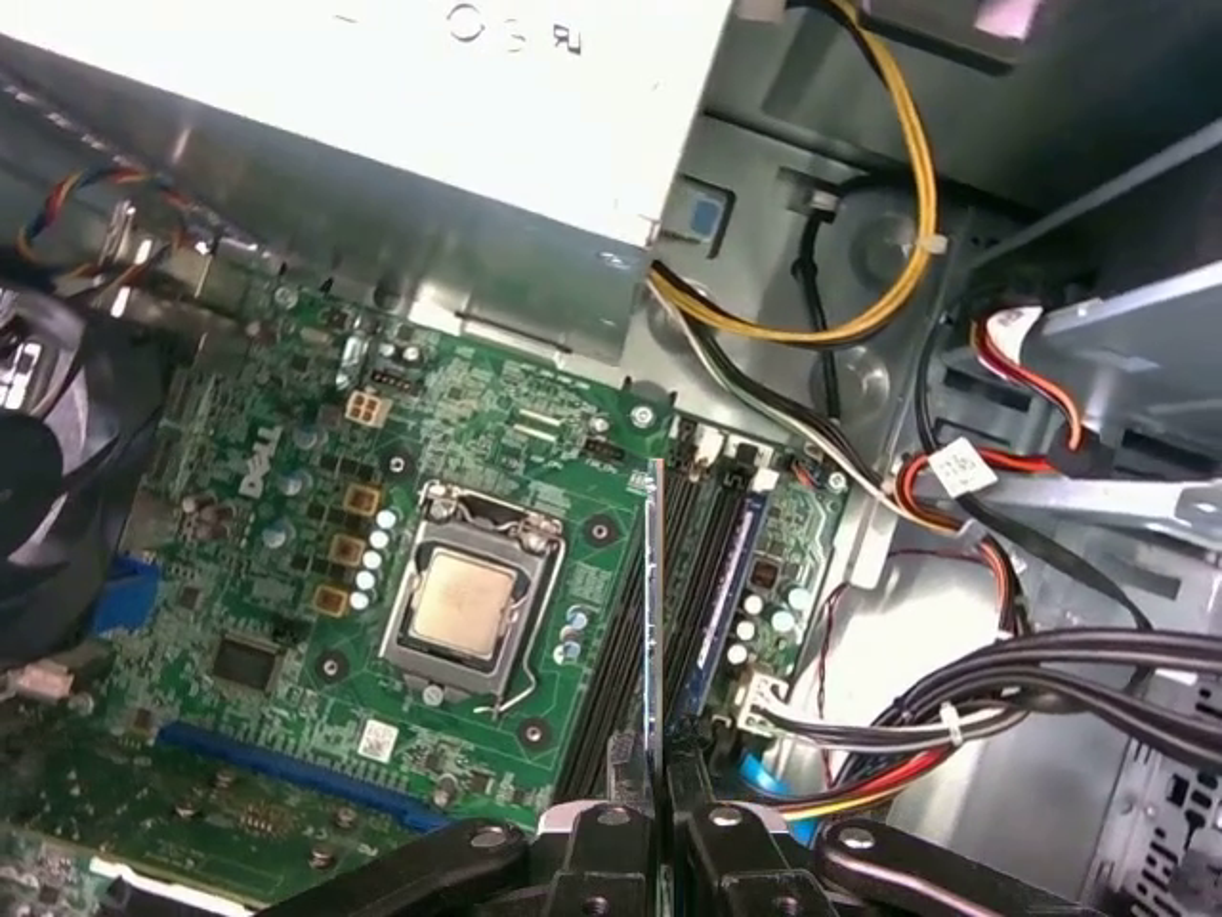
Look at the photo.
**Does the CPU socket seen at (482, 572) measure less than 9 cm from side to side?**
yes

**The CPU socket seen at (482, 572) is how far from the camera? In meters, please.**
0.260 m

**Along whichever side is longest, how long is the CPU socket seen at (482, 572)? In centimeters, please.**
7.2 cm

